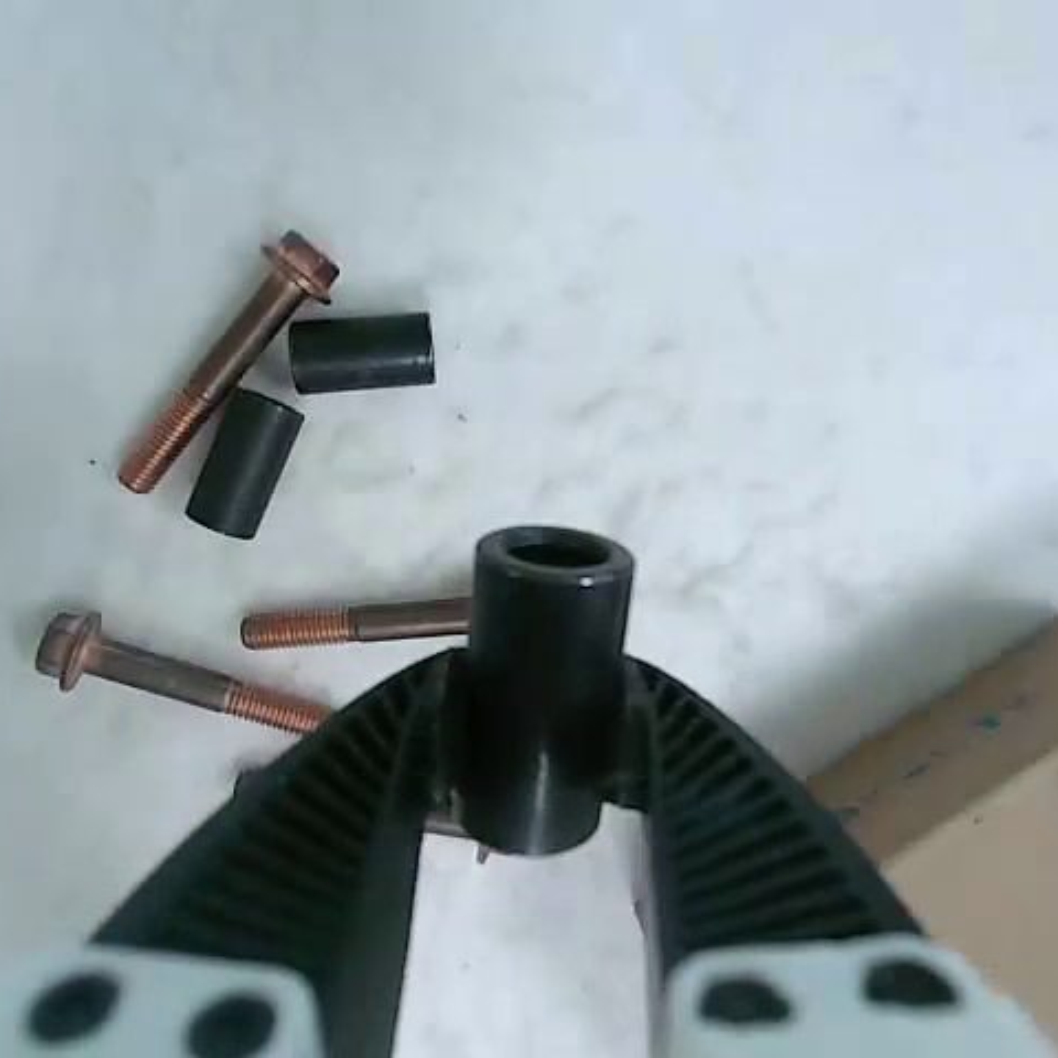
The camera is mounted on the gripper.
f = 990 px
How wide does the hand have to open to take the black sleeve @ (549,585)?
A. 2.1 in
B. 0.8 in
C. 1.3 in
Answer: B. 0.8 in
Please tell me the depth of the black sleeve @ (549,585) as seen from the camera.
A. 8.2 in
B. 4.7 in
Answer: B. 4.7 in
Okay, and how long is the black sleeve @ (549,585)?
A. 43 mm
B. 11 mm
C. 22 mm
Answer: A. 43 mm
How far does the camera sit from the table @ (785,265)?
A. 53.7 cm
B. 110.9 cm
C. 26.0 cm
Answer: C. 26.0 cm
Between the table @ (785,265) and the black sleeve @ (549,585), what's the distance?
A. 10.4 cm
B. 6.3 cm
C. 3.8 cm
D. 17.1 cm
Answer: D. 17.1 cm
